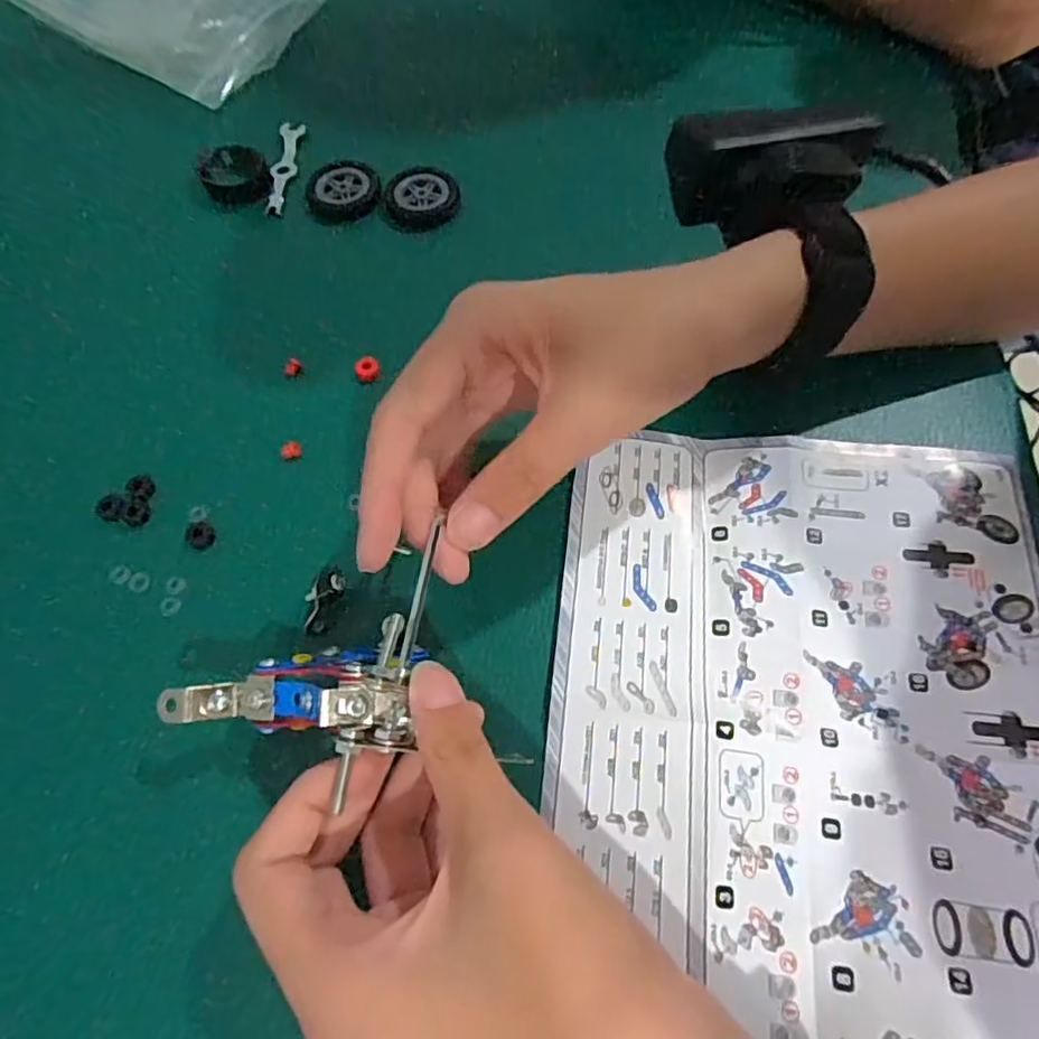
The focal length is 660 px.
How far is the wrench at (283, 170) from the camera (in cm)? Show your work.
Edges: (292, 123), (273, 217)
True size across the line of sight ≈ 5.0 cm
Size in the image = √((292 - 273)² + (217 - 123)²) = 96 px
Distance = focal length × true size / size in the image = 660 × 5.0 / 96 = 34.4 cm
